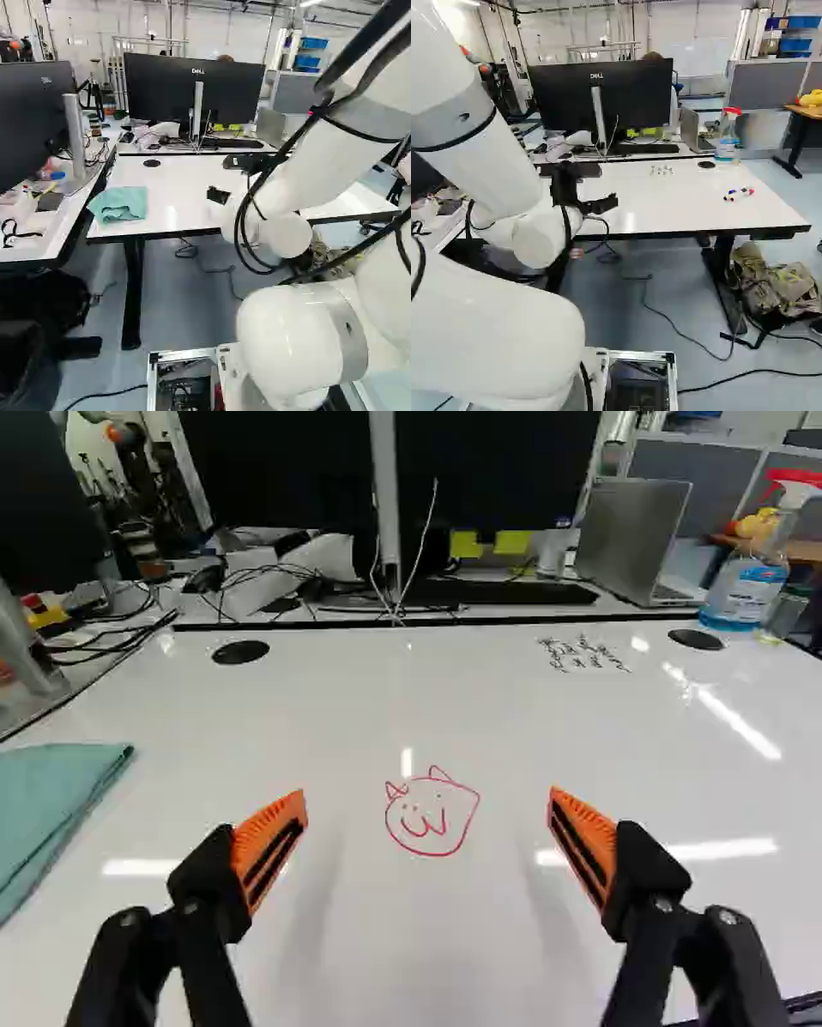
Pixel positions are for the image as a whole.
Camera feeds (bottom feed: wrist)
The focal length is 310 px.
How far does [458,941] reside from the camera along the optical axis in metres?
0.20

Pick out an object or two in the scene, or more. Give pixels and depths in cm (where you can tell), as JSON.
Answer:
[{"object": "laptop", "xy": [635, 539], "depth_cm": 65.9}, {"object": "small glass", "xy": [786, 610]}]

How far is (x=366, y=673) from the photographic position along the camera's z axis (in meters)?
0.47

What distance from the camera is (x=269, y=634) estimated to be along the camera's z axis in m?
0.58

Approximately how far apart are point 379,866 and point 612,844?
0.17 meters

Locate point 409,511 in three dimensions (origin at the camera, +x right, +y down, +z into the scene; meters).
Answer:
(-0.026, -0.412, 0.574)

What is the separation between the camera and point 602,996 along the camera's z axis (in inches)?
6.99

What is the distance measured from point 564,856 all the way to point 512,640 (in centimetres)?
42.3

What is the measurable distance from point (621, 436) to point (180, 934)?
3668 mm

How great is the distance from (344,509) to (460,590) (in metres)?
0.29

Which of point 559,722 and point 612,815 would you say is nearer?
point 612,815

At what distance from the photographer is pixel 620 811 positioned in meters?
0.28

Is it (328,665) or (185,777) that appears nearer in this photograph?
(185,777)

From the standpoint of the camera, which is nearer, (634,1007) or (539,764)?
(634,1007)

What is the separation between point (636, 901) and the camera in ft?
0.36

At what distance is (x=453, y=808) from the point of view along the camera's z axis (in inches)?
11.18

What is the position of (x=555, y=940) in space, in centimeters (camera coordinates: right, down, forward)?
(8.8, 13.9, 20.1)

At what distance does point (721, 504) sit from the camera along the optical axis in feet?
7.11
